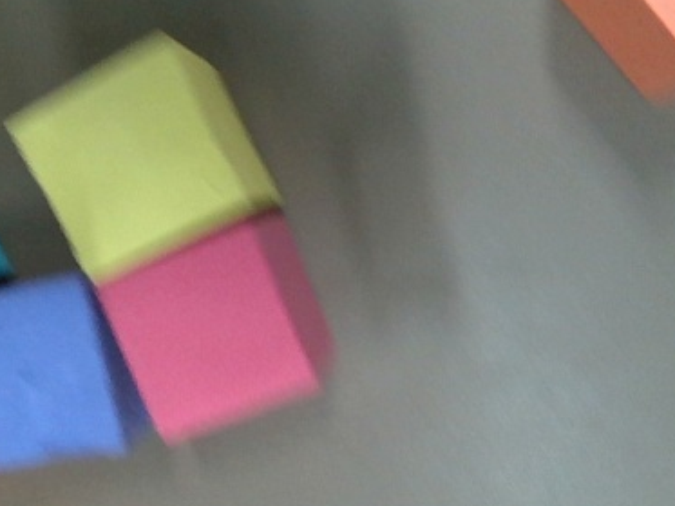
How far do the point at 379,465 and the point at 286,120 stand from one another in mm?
148

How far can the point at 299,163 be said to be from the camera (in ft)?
0.93

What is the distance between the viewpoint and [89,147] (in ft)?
0.74

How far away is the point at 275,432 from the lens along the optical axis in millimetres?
296

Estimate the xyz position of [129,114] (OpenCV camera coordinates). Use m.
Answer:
(-0.067, -0.045, 0.224)

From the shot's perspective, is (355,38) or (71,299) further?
(355,38)

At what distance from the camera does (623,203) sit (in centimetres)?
27.4

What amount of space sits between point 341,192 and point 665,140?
0.406 ft

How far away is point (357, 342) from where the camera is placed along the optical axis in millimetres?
289

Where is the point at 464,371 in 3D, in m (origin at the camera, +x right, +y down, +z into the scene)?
(0.051, 0.048, 0.286)

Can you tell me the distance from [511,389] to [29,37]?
0.24m

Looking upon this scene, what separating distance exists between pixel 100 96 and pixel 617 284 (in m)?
0.20

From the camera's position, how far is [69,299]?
23.5 centimetres

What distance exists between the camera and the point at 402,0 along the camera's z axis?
27.4 centimetres

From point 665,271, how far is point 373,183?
0.12 metres

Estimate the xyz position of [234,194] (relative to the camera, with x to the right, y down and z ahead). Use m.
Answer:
(-0.033, -0.019, 0.224)

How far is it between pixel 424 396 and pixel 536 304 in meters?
0.06

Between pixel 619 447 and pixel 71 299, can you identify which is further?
pixel 619 447

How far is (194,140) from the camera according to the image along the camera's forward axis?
0.733 feet

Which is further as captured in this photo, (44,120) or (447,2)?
(447,2)

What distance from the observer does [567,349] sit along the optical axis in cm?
28.1
